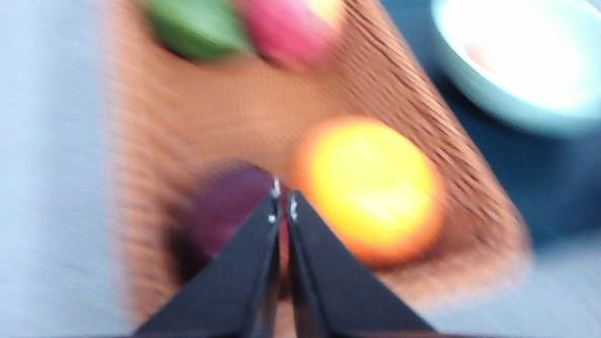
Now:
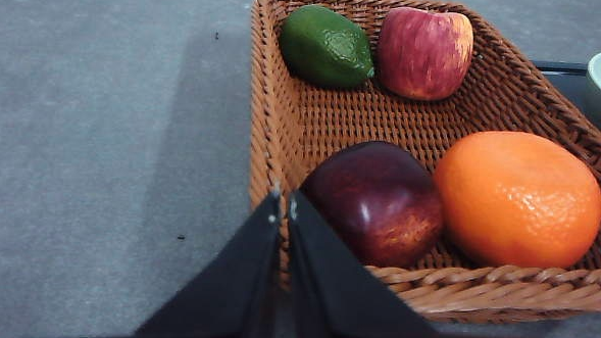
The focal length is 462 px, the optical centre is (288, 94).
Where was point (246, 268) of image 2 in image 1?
on the gripper
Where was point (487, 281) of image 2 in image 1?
hidden
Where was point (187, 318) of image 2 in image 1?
on the gripper
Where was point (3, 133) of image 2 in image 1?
out of view
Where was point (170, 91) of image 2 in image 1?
[33, 88]
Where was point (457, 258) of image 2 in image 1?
hidden
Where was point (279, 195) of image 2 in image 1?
on the gripper
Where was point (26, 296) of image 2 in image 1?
out of view
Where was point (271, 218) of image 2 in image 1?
on the gripper
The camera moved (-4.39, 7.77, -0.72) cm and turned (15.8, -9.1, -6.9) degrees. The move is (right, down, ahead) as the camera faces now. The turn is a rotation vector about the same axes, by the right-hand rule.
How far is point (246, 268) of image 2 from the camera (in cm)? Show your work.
Same point in image 1: it moves with the camera, so can't triangulate
Depth ≈ 8.7 cm
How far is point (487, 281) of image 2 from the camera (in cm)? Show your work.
Same point in image 1: hidden, so can't triangulate
Depth ≈ 17.4 cm
